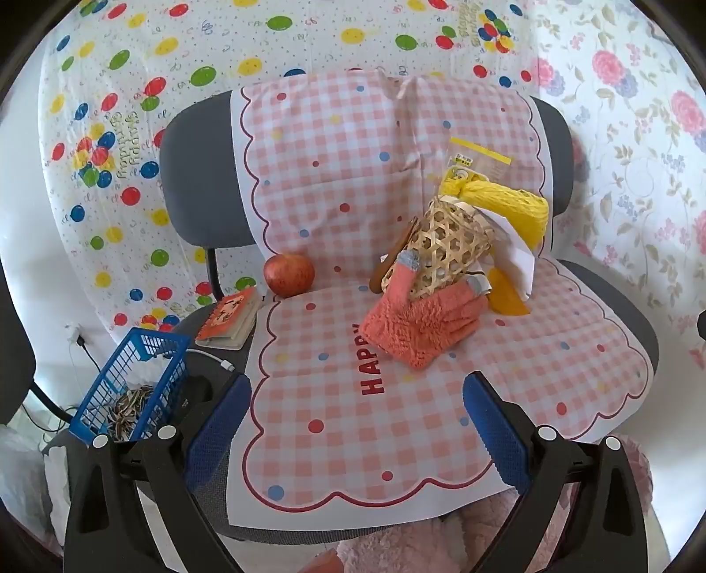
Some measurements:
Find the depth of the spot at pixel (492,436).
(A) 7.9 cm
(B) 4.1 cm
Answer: A
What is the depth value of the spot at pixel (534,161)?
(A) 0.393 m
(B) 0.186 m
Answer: A
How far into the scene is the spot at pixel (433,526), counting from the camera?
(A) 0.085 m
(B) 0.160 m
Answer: B
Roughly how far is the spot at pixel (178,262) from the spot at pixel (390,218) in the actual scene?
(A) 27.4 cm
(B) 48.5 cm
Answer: B
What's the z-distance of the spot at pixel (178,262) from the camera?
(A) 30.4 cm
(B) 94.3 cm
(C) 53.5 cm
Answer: C
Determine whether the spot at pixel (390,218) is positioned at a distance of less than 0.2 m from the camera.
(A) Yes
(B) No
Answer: B
